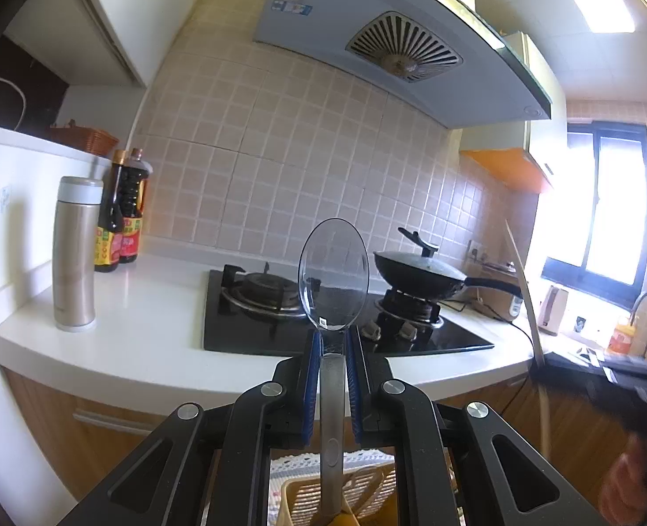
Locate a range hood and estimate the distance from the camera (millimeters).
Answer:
(400,52), 596 millimeters

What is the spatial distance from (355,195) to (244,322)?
619 mm

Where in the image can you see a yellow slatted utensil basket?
(296, 505)

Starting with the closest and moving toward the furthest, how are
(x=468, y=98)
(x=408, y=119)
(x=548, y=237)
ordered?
(x=468, y=98) → (x=408, y=119) → (x=548, y=237)

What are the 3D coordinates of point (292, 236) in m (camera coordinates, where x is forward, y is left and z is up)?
(0.864, 0.100, 0.084)

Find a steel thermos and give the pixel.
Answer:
(75, 250)

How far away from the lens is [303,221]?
0.865 meters

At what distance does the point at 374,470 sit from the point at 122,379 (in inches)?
10.51

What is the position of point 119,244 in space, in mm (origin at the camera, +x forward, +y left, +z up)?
(484, 460, 44)

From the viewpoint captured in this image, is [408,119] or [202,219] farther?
[408,119]

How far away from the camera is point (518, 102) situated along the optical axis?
22.73 inches

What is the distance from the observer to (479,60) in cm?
50.7

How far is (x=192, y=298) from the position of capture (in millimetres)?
488

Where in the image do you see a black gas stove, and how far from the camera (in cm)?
[246,330], 42.2 cm

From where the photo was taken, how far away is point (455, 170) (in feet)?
3.452

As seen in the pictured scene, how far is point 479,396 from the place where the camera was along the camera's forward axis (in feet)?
1.741

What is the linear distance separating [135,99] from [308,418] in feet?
2.948

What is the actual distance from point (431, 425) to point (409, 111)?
109.9 cm

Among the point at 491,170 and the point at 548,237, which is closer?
the point at 491,170

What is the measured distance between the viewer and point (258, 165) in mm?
770

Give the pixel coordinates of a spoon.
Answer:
[334, 275]

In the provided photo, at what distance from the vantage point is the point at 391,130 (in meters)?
0.898

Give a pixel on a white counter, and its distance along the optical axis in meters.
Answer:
(148,330), 0.326 meters
